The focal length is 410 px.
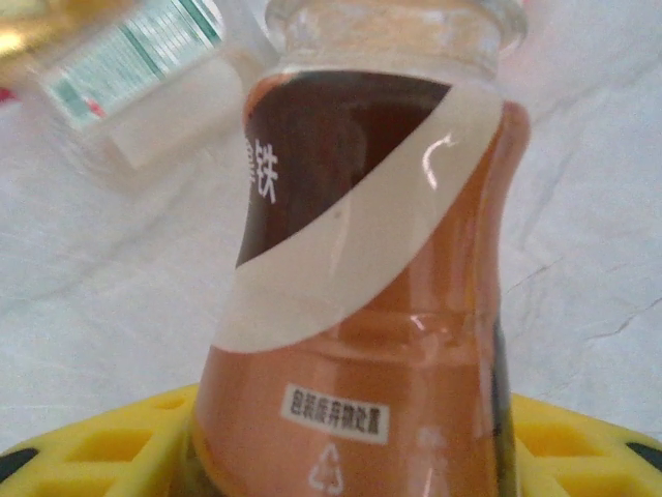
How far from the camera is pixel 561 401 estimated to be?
0.22m

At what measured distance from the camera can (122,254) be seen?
8.52 inches

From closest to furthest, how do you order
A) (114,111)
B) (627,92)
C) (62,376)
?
1. (114,111)
2. (62,376)
3. (627,92)

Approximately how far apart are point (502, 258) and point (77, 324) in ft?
0.76

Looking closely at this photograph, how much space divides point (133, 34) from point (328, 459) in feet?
0.60

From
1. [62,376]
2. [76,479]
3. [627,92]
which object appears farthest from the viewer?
[627,92]

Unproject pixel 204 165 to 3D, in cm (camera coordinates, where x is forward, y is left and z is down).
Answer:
(22.3, 6.6, -4.6)

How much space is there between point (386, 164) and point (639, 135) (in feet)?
0.84

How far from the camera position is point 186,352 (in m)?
0.21

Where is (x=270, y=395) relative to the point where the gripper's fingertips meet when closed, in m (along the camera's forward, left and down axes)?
(-0.043, 0.008, -0.017)

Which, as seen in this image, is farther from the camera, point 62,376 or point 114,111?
point 62,376

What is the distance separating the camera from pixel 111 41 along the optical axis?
167 mm

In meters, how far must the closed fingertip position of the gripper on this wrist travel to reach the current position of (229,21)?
0.16

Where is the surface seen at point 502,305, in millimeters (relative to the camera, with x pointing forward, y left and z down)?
(219, -96, 30)

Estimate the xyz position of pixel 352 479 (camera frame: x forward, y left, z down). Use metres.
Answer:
(0.045, -0.003, 0.026)

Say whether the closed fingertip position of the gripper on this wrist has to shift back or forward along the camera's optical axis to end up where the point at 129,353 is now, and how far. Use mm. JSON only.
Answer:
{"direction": "forward", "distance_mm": 119}

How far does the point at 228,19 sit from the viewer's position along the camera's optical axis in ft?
0.56

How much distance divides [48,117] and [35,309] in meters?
0.10

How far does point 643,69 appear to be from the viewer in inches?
9.30

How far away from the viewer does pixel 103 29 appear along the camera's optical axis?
16.9cm

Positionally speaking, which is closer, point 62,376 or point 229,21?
point 229,21

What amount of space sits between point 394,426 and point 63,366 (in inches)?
8.71

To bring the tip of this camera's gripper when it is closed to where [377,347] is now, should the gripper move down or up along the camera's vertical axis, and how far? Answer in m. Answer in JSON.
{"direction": "up", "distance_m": 0.023}

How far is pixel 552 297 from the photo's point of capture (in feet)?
0.73

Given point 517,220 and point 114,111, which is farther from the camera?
point 517,220

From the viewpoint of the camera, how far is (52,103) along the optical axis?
0.16 m

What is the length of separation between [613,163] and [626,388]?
0.12 meters
